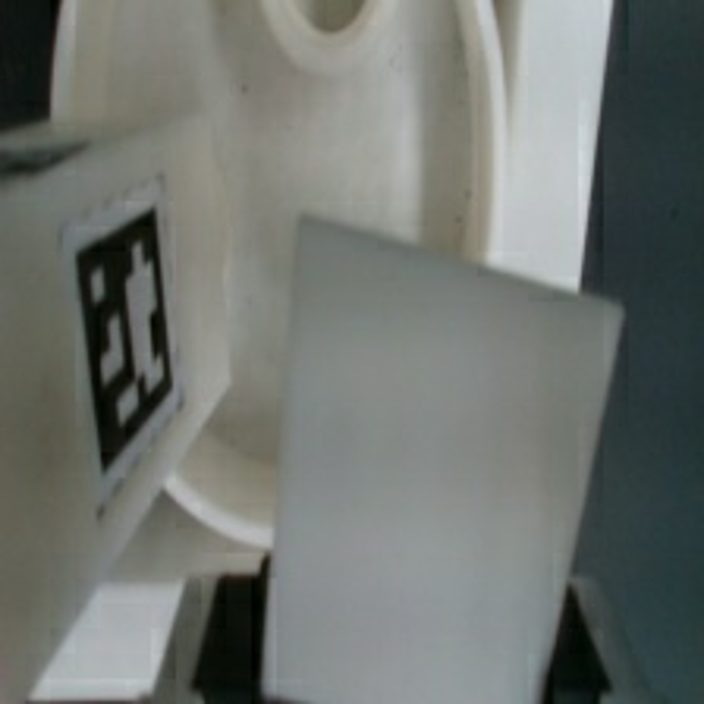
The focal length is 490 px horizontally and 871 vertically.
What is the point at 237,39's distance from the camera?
12.7 centimetres

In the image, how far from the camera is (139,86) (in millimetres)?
127

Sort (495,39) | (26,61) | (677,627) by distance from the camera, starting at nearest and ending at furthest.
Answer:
1. (495,39)
2. (26,61)
3. (677,627)

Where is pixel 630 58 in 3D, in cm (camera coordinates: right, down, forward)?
(7.8, -4.6, 14.2)

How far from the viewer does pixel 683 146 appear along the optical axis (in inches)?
5.84

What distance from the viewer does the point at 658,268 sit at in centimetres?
15.5

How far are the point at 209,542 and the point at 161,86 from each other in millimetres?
69

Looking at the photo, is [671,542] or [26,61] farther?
[671,542]

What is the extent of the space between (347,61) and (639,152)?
0.292ft

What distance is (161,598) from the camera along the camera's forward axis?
12.9 centimetres

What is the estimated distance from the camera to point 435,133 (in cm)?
13.2

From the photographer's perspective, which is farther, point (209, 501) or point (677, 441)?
point (677, 441)

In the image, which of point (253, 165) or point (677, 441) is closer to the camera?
point (253, 165)

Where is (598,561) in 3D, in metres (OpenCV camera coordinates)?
(0.084, 0.042, 0.173)

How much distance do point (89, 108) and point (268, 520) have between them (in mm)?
72

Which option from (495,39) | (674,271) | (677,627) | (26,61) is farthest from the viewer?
(677,627)

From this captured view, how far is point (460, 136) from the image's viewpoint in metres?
0.131

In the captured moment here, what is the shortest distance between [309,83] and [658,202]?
107mm

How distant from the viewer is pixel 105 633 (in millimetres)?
129

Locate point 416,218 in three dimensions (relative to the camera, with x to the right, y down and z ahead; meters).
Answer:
(0.016, -0.020, 0.136)

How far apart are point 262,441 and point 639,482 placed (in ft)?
0.412

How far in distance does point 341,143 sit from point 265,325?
35 millimetres

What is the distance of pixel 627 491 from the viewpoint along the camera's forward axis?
16.9 cm
